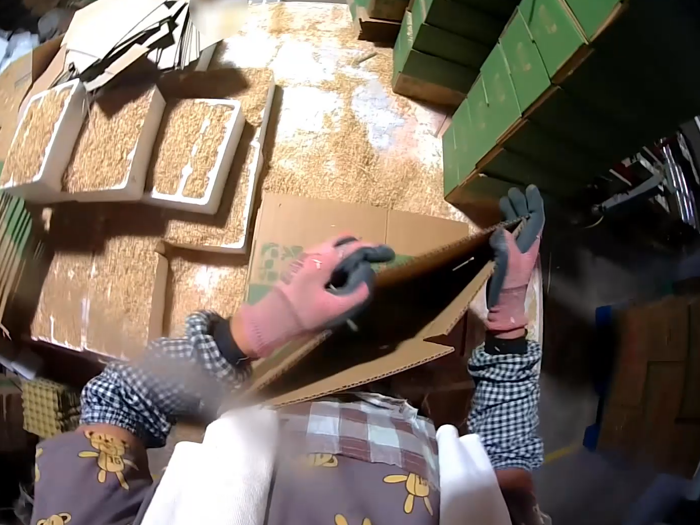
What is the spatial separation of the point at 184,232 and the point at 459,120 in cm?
64.4

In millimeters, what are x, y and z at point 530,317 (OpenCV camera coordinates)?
(474, 140, 698)

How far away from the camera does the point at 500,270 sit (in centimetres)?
30.8

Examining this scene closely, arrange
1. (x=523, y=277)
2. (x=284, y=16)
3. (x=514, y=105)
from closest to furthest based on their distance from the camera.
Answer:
(x=523, y=277) < (x=514, y=105) < (x=284, y=16)

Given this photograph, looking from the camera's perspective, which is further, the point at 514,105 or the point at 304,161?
the point at 304,161

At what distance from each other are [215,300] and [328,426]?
1.508ft

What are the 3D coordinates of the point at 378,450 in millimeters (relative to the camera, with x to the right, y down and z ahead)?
(27, 148, 212)

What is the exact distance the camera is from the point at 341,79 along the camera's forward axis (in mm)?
739

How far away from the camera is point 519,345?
319 millimetres

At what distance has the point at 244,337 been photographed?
0.889 feet

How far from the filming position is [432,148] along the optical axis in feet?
2.438

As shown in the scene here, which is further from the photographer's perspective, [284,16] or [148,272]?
[284,16]

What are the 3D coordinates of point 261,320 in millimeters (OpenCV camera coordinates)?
(-82, 54, 278)

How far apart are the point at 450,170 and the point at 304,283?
550 mm

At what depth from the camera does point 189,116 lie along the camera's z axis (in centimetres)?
52.0

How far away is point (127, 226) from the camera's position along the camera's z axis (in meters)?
0.527

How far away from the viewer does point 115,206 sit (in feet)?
1.722

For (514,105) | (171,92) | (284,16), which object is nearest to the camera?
(514,105)

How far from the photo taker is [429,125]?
2.479 ft

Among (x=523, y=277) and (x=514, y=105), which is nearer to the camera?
(x=523, y=277)

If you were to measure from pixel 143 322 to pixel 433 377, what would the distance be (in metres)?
0.615

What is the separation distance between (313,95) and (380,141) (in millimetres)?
217

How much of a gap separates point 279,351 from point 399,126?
2.175ft
